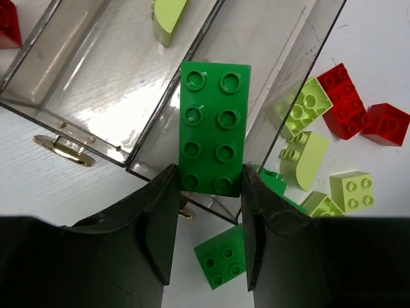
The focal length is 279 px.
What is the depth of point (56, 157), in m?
0.213
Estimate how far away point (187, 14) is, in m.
0.233
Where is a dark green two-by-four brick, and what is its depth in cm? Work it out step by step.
Location: (214, 127)
Edges: (207, 194), (216, 63)
Apparent size = √((216 - 207)² + (194 - 63)²) = 131 px
Real size ≈ 6.2 cm
Distance from the camera = focal length × real size / apparent size = 279 × 6.2 / 131 = 13.2 cm
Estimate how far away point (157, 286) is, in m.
0.095
